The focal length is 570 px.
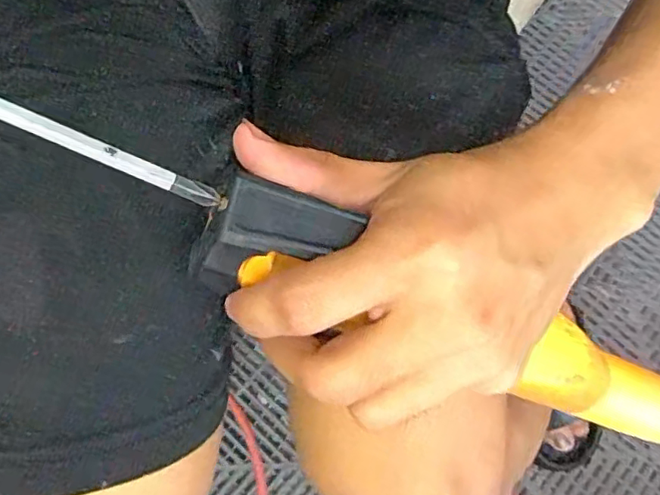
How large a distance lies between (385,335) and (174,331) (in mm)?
87

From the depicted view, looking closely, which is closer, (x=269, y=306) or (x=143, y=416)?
(x=269, y=306)

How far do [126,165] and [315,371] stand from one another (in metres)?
0.093

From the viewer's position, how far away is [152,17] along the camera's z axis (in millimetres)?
309

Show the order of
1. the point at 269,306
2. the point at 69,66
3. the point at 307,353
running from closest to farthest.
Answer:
the point at 269,306 < the point at 307,353 < the point at 69,66

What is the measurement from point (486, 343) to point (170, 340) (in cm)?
11.6

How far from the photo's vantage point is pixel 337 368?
19.6 cm

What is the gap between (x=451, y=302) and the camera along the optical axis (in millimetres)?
186

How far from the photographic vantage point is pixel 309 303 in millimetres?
172

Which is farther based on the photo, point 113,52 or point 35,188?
point 113,52

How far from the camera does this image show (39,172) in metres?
0.232

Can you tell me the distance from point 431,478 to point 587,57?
79.8 cm

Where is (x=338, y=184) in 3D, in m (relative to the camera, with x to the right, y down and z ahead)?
(0.002, -0.022, 0.201)

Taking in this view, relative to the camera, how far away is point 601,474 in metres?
0.779

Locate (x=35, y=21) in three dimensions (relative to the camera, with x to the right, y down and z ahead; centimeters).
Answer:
(-17.3, -13.2, 30.0)

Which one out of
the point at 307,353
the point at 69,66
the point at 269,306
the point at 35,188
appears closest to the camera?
the point at 269,306

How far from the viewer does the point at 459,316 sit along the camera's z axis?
0.188 metres

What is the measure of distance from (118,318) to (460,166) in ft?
0.460

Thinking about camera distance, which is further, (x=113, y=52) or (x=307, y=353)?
(x=113, y=52)

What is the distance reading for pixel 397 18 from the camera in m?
0.339

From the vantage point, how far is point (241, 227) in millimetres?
187

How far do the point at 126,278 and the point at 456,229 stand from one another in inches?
5.04

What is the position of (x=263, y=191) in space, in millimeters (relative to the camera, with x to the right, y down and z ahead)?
(-24, -19, 193)
